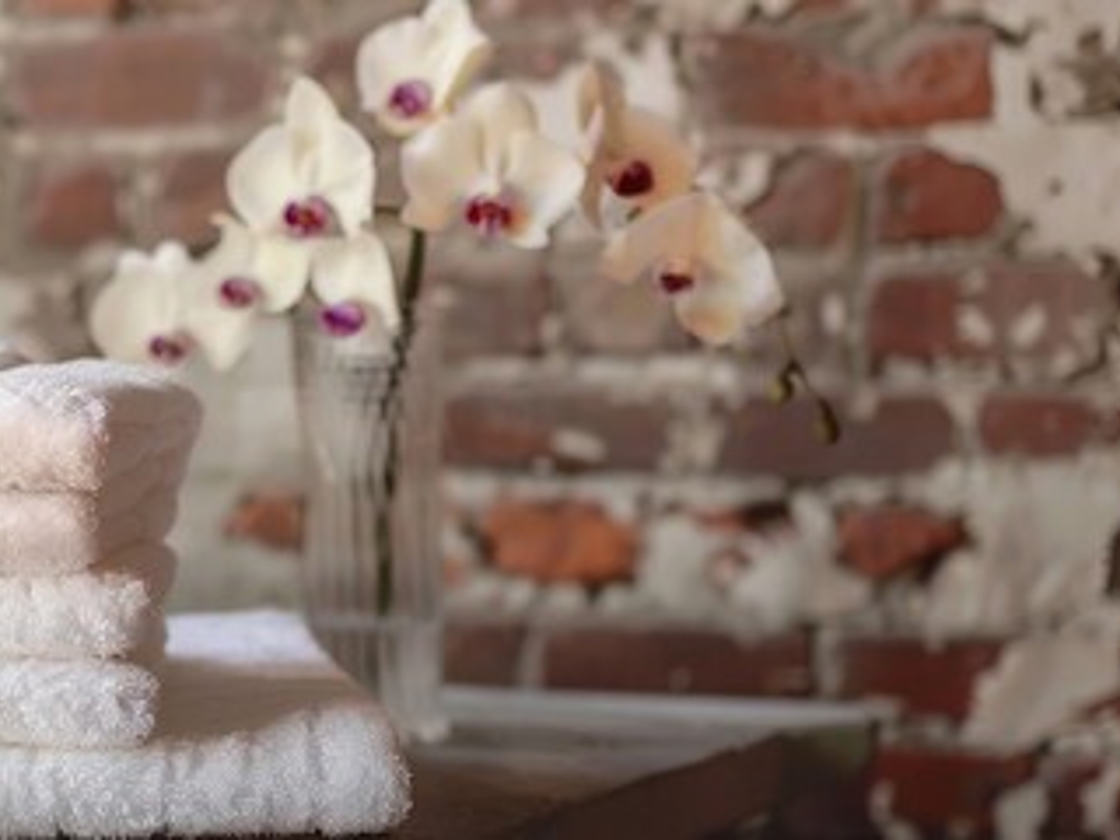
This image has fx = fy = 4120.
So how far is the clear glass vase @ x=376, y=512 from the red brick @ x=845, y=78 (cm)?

It comes to 48.7 centimetres.

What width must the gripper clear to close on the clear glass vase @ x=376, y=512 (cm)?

6.9 centimetres wide.

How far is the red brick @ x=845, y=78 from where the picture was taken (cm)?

247.0 centimetres.

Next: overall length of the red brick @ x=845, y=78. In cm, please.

Estimated 17.6 centimetres.

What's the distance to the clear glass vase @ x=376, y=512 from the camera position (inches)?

The camera is 85.8 inches from the clear glass vase @ x=376, y=512.

